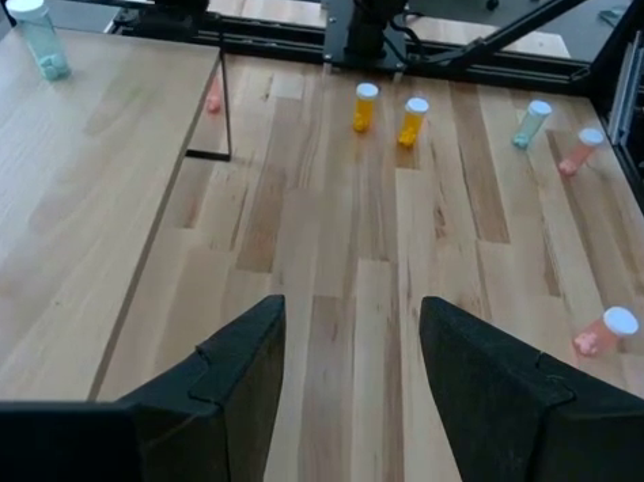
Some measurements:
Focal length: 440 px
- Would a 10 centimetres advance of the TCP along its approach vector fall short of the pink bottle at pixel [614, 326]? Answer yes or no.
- yes
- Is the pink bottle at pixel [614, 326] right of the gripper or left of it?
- right
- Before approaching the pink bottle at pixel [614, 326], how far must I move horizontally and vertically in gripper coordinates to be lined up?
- right by 25.2 centimetres, down by 14.9 centimetres
